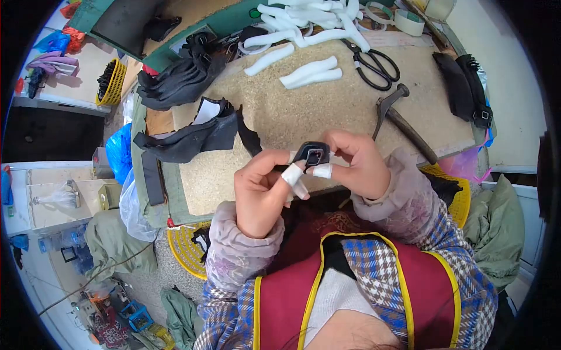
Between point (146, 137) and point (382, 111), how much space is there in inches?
17.55

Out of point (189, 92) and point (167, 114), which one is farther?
point (167, 114)

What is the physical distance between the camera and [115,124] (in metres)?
1.43

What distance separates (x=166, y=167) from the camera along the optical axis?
410 mm

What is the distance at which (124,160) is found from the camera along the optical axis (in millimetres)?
643

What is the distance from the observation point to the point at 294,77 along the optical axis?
0.31m

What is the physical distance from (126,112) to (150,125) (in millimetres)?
403

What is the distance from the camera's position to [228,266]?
0.687ft

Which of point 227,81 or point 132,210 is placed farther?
point 132,210

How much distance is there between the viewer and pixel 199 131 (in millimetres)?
327

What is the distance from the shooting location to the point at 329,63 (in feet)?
0.96

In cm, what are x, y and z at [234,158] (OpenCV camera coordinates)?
(-8.8, -3.7, 35.9)

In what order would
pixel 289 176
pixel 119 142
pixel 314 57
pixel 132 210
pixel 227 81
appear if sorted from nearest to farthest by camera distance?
pixel 289 176 < pixel 314 57 < pixel 227 81 < pixel 132 210 < pixel 119 142

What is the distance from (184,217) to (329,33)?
0.56m

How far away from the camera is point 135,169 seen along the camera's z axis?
0.43 meters

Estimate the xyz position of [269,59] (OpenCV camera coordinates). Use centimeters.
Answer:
(-1.6, -25.2, 32.9)

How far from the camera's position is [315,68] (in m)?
0.30

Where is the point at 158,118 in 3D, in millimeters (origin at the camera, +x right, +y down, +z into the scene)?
(-346, -169, 423)

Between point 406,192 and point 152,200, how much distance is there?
1.836 ft

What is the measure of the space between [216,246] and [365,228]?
0.24 meters

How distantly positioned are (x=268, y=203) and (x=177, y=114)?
349mm

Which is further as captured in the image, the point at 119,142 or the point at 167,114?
the point at 119,142

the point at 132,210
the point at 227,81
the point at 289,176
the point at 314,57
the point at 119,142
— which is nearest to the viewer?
the point at 289,176
